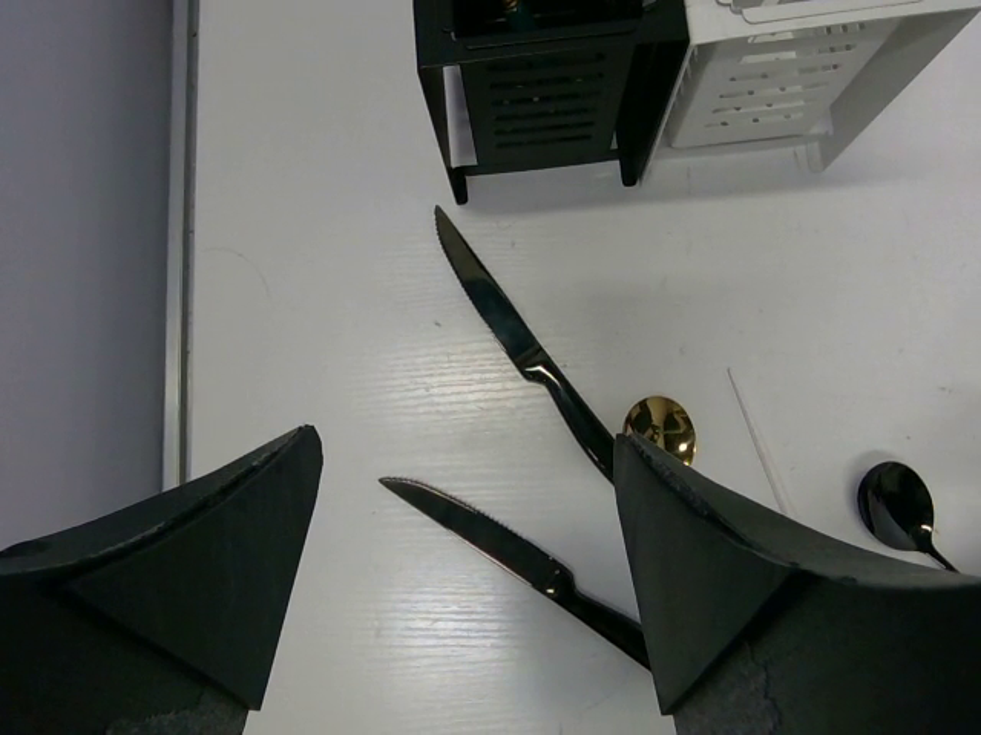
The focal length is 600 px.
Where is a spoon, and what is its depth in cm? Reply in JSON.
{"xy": [894, 496], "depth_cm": 30.3}
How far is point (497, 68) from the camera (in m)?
0.249
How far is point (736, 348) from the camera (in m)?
0.339
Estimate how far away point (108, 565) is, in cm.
6.9
